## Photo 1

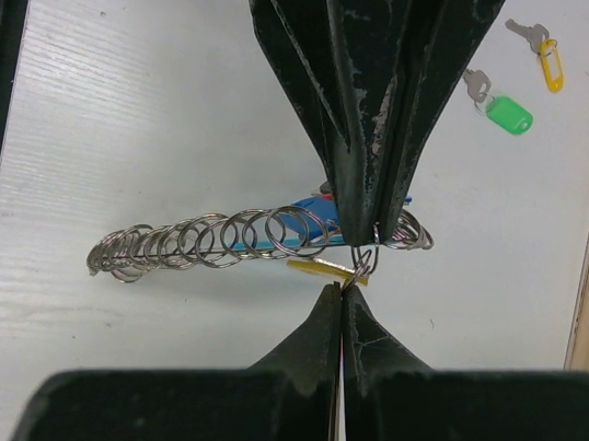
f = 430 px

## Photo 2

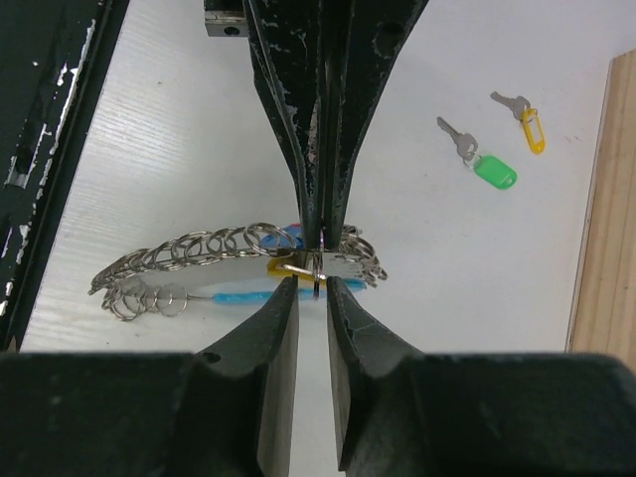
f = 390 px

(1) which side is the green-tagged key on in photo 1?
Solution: right
